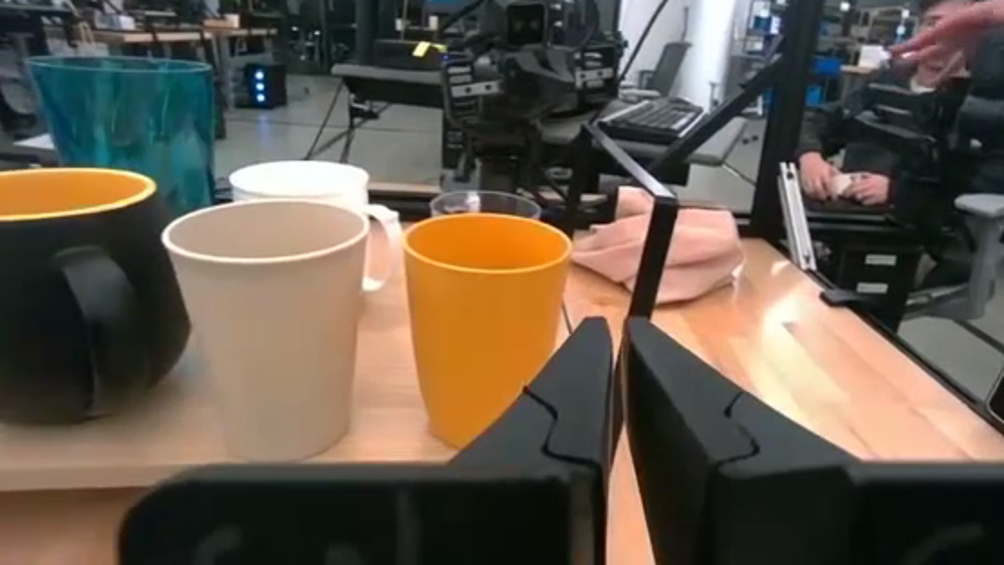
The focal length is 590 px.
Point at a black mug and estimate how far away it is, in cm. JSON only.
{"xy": [83, 313], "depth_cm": 23.5}
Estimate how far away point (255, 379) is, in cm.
25.0
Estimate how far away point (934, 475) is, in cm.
3.5
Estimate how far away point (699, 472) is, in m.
0.064
